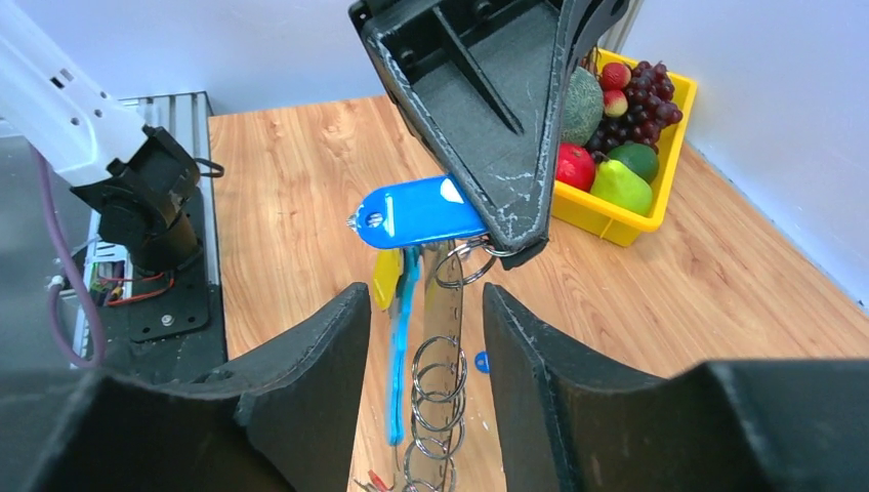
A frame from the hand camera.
1. What's the blue tag at pixel (414, 212)'s width?
Roughly 0.8 inches.
2. Depth reading at the blue tag at pixel (414, 212)?
Roughly 5.4 inches.
3. How long is the blue tag at pixel (414, 212), measured along its longest visible side?
Roughly 1.5 inches.
